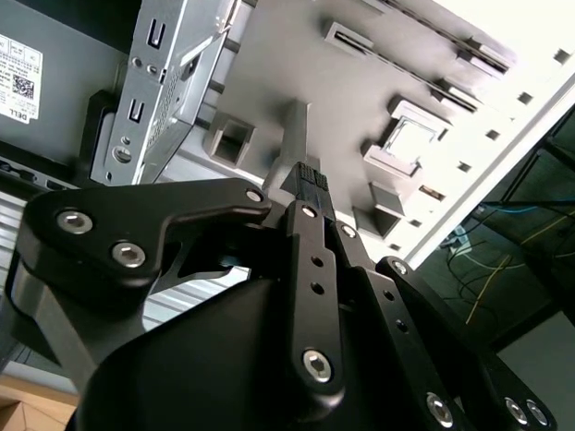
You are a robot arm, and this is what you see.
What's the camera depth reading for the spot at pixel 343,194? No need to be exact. 39 cm
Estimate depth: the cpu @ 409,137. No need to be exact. 34 cm
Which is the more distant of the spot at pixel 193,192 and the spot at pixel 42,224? the spot at pixel 193,192
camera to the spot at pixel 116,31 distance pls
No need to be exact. 19 cm
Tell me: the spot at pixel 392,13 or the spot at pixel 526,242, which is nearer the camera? the spot at pixel 392,13
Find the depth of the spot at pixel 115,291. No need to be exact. 7 cm
